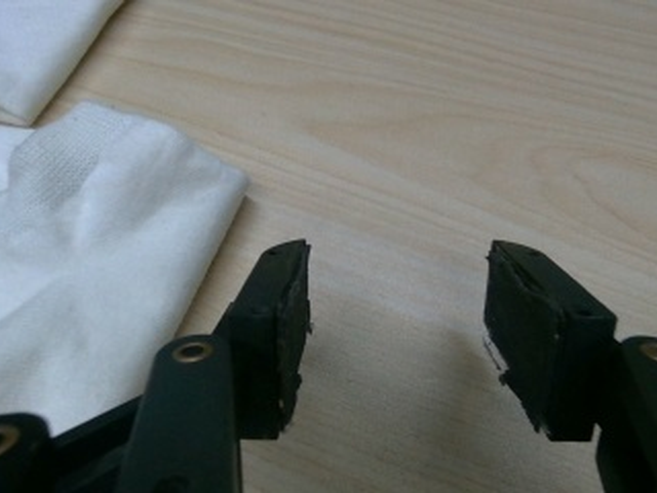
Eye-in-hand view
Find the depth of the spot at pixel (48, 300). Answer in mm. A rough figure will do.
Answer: 122 millimeters.
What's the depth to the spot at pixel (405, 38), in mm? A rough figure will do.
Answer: 175 millimeters.
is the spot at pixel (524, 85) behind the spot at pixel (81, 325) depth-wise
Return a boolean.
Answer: True
